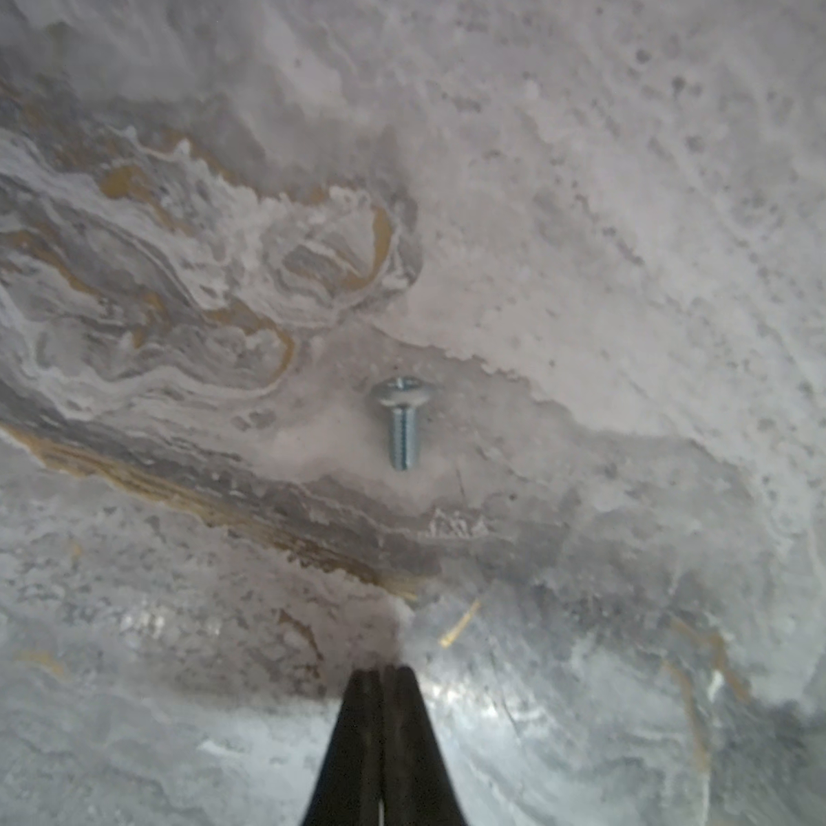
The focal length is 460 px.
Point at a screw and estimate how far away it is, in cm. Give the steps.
Position in the image: (404, 391)
Edge pixels: (397, 376), (418, 448)
Span in the image = sqrt((418 - 397)**2 + (448 - 376)**2) = 75 px
Real span ~ 1.3 cm
Distance = focal length * real span / span in the image = 460 * 1.3 / 75 = 8.0 cm
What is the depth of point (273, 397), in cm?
8.7
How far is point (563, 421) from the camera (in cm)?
9.2
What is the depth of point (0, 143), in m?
0.076
